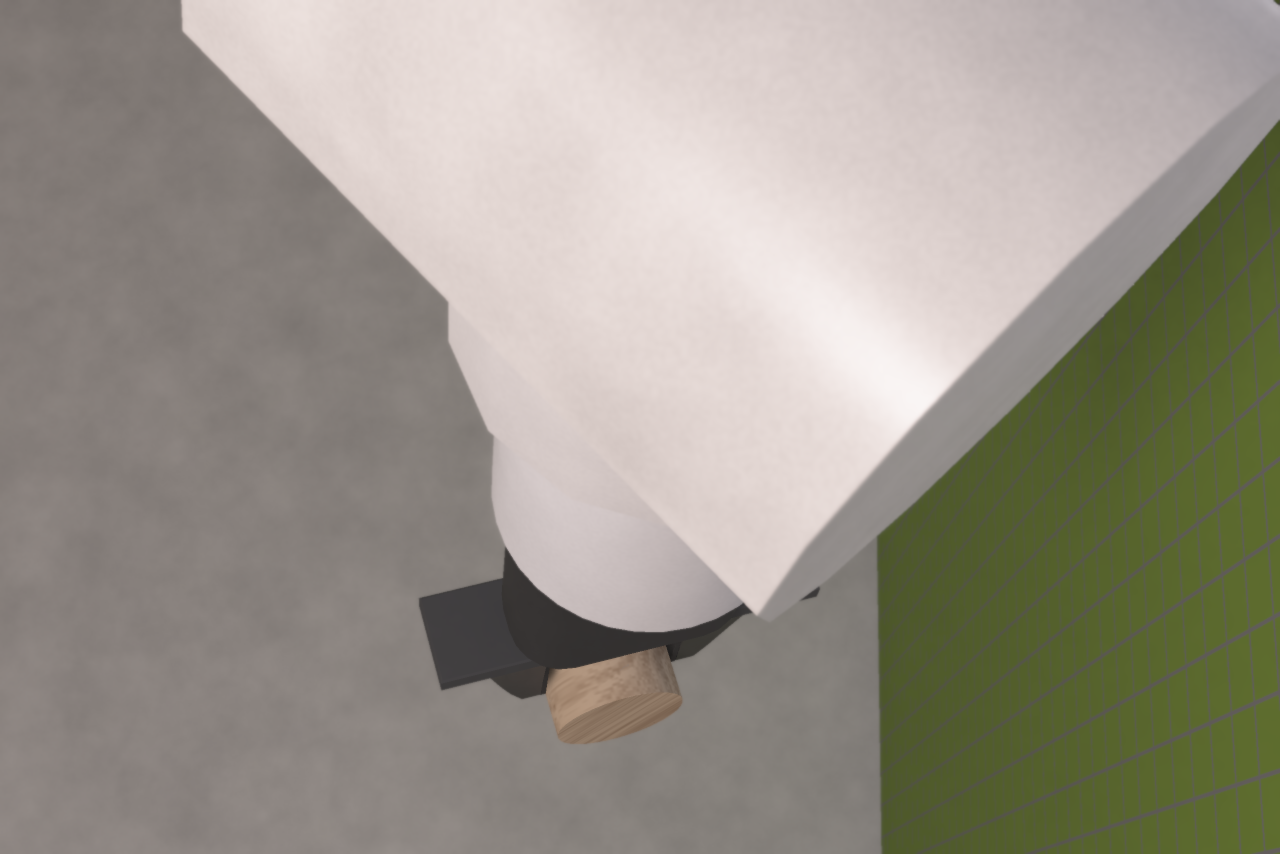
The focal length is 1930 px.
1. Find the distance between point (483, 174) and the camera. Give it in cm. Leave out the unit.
24.0
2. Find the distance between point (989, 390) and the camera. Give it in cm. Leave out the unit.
25.9
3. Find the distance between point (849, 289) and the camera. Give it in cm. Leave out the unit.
21.9
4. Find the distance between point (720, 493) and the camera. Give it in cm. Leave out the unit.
23.9
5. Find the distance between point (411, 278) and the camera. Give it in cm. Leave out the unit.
167.4
